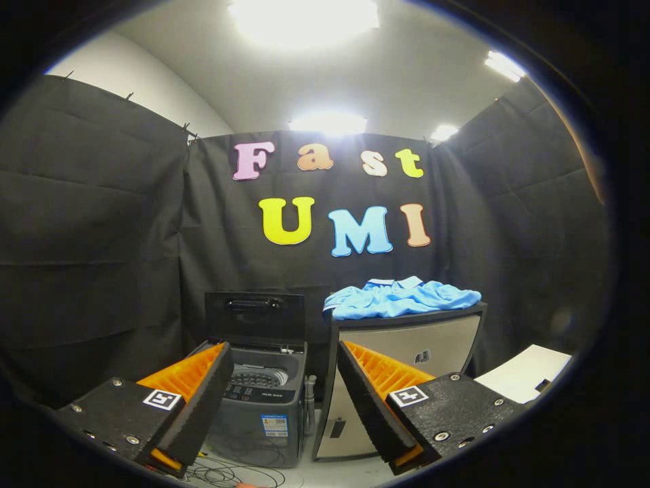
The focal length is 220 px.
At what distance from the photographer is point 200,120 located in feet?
4.838

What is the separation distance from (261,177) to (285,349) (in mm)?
1101

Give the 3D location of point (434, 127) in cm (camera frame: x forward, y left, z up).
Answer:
(249.0, -168.0, 192.2)

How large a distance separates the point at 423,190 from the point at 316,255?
2.992 feet

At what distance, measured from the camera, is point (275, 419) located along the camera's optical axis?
14.05 inches

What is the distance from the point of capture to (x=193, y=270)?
3.299 feet

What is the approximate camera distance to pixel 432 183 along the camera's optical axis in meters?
1.431

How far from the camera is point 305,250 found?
4.056 feet

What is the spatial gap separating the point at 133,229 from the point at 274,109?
2226mm

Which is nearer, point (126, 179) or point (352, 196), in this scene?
point (126, 179)

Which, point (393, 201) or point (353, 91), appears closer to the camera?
point (393, 201)

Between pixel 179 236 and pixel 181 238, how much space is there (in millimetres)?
18

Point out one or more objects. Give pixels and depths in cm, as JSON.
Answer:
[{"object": "cabinet", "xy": [411, 352], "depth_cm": 36.6}, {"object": "open washing machine", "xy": [258, 393], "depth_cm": 40.5}]

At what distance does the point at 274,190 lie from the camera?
1281 millimetres

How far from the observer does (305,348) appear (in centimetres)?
64.9

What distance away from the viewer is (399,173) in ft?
4.642

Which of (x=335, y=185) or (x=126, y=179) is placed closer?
(x=126, y=179)

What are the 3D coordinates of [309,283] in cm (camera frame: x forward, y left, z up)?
(119.0, 8.3, -24.7)
